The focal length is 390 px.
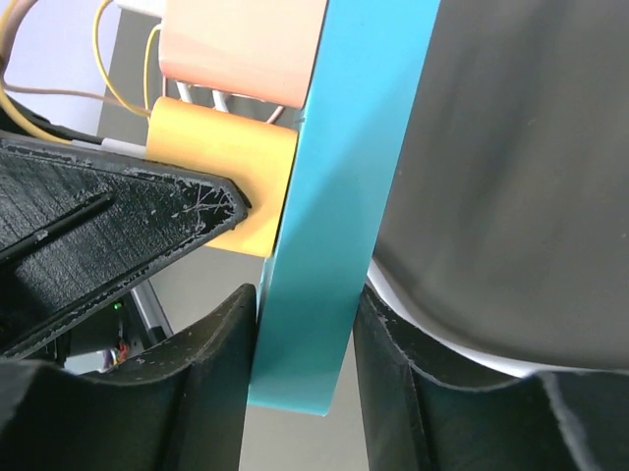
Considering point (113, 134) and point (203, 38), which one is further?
point (113, 134)

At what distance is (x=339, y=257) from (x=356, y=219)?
0.013 metres

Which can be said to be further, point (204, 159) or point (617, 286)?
point (617, 286)

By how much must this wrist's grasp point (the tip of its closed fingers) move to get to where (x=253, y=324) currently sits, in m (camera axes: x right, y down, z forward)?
(-0.016, 0.007, -0.025)

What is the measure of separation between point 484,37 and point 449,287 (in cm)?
10.8

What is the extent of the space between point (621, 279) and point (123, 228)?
0.527 ft

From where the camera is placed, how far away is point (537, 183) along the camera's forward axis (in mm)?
148

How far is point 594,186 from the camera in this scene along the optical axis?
13.5 cm

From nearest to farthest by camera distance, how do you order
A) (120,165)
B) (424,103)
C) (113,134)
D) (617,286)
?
(120,165) < (617,286) < (424,103) < (113,134)

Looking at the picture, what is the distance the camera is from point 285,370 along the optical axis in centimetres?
12.3

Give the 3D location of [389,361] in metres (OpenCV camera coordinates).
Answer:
(0.015, 0.025, 0.079)

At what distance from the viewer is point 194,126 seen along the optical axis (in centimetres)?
10.4

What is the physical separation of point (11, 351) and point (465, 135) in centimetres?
17.8

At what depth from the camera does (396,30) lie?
10.2cm

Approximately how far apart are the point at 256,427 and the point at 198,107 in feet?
0.834

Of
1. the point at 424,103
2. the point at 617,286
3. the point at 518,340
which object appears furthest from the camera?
the point at 424,103

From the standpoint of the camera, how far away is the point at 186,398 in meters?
0.060

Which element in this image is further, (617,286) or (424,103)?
(424,103)

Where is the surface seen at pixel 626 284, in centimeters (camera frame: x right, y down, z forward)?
(10.7, 1.6, 13.0)

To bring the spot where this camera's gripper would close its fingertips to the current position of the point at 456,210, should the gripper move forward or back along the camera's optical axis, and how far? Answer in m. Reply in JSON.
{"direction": "forward", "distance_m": 0.023}

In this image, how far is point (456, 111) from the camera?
17.0cm

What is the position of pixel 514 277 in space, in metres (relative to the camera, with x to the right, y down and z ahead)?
(0.081, 0.016, 0.155)

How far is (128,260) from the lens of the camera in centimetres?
10.5

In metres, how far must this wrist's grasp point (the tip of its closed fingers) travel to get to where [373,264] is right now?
0.066

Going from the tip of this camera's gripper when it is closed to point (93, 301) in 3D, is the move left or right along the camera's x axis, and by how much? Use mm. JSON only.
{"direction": "left", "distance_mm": 57}

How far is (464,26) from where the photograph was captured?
166mm
